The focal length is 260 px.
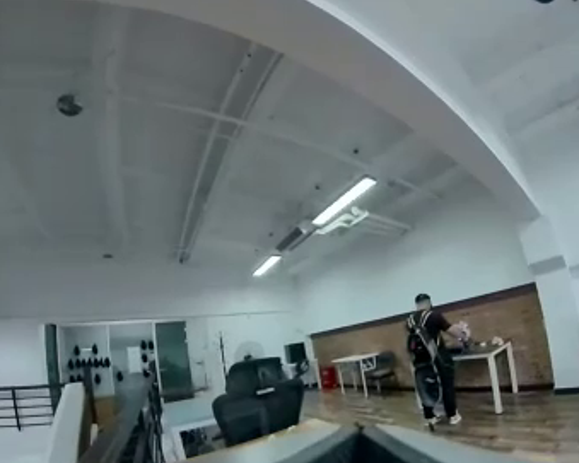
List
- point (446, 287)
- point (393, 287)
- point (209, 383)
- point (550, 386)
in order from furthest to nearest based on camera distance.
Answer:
point (209, 383) > point (393, 287) > point (446, 287) > point (550, 386)

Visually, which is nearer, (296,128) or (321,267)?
(296,128)

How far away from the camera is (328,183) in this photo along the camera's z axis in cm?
394.3

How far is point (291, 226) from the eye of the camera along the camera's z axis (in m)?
5.133

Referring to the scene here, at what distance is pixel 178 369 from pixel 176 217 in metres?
3.640

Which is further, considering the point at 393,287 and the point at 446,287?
the point at 393,287

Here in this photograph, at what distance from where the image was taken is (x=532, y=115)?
87.62 inches

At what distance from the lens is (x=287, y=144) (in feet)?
10.547

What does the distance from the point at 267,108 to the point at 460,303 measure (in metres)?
3.457

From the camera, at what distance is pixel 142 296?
17.587 feet

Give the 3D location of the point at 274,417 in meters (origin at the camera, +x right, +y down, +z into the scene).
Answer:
(-0.137, 0.985, 1.183)

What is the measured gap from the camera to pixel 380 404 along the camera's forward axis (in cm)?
323.2

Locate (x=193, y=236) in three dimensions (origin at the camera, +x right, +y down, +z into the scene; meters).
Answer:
(-1.698, 0.054, 4.724)

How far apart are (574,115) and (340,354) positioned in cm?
596.7

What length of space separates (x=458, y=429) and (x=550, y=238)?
2.401m

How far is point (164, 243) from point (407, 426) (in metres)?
5.374

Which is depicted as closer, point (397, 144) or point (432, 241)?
point (397, 144)

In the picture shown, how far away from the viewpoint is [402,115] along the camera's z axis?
3.782ft

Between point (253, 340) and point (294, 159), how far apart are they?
13.976 ft

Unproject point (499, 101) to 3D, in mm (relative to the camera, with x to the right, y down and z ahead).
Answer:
(2146, -1603, 2202)

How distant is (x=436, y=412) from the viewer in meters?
2.071

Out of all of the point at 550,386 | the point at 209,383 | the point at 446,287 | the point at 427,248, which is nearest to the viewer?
the point at 550,386

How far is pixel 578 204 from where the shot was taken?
1.810m
